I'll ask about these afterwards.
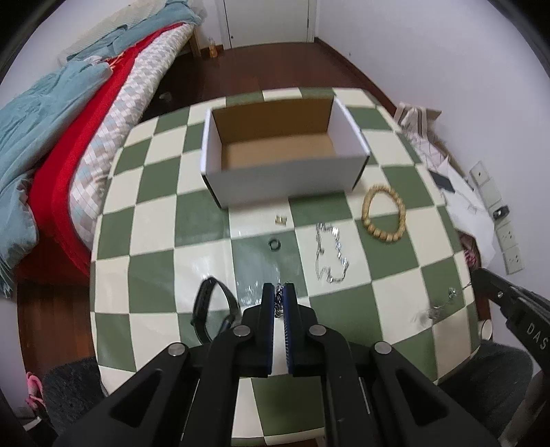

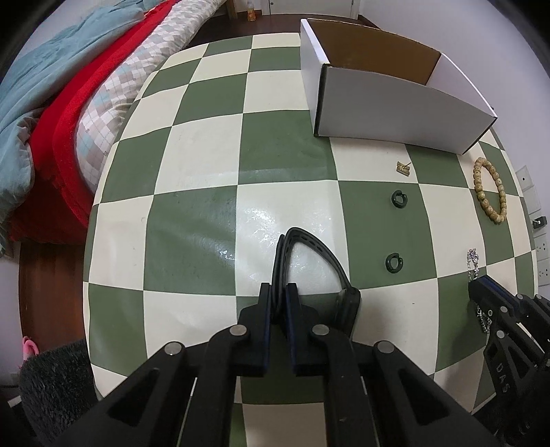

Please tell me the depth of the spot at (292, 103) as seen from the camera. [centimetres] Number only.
17.7

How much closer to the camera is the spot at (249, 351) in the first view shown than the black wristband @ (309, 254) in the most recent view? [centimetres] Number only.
7.2

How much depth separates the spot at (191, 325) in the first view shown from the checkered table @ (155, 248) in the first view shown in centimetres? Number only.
3.6

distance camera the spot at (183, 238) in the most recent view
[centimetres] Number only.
14.5

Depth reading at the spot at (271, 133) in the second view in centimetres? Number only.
16.7

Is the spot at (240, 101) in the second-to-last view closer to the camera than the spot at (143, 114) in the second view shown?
no

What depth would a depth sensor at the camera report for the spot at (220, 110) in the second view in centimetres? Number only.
17.9

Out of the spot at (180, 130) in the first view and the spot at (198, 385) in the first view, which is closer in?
spot at (198, 385) in the first view

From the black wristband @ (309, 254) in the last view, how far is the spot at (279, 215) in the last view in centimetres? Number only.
3.4

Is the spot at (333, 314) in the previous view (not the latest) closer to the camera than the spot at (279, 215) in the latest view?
no

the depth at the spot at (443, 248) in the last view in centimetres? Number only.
13.3

